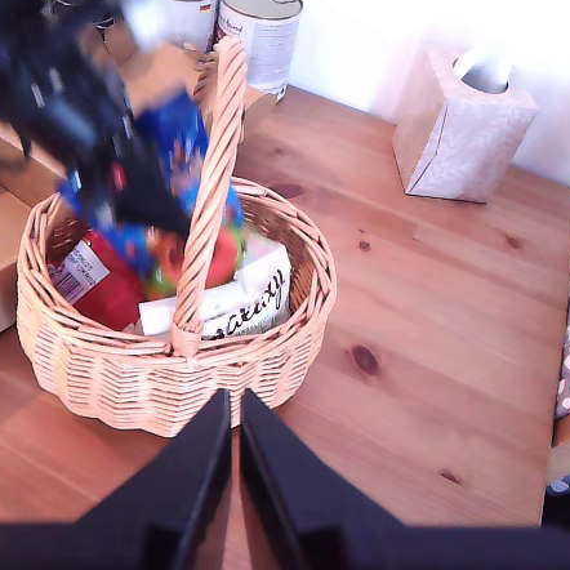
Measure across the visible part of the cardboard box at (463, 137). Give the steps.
Actual size ≈ 14.3 cm
Edges: (401, 107), (510, 161)
Size in pixels = √((510 - 401)² + (161 - 107)²) = 122 px
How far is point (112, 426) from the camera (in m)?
0.405
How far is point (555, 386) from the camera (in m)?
0.512
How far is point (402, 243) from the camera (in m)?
0.617
